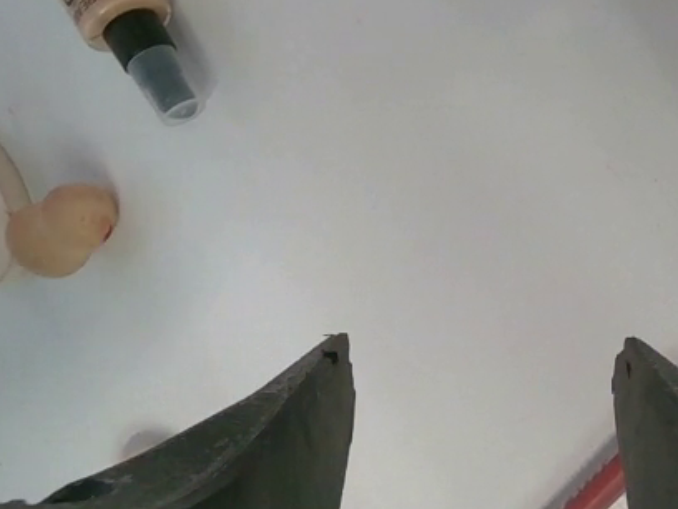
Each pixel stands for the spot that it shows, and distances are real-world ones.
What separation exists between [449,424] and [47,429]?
0.285 meters

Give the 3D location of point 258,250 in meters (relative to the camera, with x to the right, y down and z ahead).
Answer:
(-0.033, -0.002, 0.329)

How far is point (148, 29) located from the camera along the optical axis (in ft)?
1.010

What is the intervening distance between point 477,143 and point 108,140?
196mm

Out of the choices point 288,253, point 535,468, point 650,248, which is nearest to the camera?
point 650,248

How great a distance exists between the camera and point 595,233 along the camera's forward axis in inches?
9.16

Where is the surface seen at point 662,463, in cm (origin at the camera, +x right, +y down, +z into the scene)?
(4.9, 3.2, 10.1)

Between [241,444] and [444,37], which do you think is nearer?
[241,444]

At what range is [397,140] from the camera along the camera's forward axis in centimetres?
27.2

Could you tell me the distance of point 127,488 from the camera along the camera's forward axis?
0.261 feet

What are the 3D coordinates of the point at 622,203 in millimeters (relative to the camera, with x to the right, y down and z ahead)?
(93, -17, 224)

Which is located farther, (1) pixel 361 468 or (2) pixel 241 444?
(1) pixel 361 468

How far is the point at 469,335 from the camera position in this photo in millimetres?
273

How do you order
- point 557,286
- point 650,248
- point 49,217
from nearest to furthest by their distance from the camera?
point 650,248 → point 557,286 → point 49,217

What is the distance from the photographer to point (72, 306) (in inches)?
16.65

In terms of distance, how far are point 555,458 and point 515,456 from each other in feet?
0.057

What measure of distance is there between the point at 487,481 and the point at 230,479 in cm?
22.6

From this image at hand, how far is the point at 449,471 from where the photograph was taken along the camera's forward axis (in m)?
0.296

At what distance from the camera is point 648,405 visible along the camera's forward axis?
0.109 m

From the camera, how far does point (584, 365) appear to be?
0.247 meters

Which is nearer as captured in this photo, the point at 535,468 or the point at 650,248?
the point at 650,248

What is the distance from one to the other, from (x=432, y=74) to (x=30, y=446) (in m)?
0.369

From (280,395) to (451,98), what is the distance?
0.169 m
